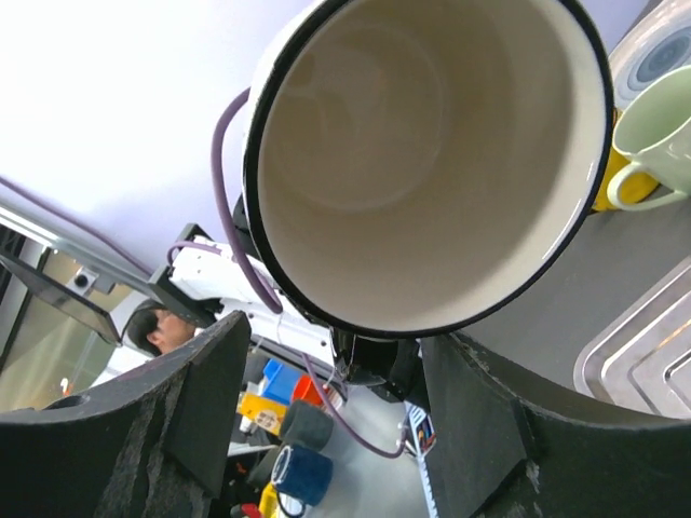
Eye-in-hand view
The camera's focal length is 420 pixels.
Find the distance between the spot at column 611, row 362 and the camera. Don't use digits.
Fifteen inches
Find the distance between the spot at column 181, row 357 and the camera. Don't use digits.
Four inches
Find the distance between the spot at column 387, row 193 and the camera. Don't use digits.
Six inches
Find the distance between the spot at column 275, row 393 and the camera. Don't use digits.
Forty-five inches
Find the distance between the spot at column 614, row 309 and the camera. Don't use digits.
Sixteen inches
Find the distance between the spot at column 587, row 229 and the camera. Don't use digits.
Twenty inches
